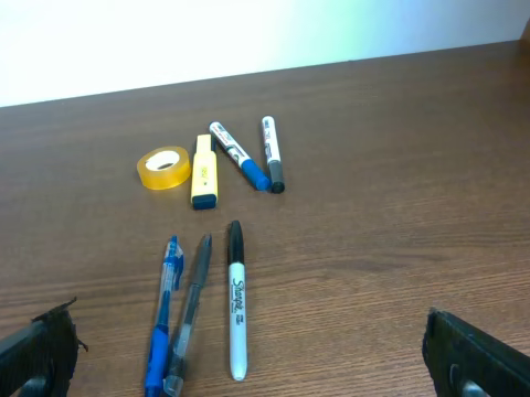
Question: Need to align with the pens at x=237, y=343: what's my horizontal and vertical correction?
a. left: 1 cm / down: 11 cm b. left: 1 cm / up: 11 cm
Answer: a. left: 1 cm / down: 11 cm

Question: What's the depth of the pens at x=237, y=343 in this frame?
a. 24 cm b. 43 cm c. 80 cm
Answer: a. 24 cm

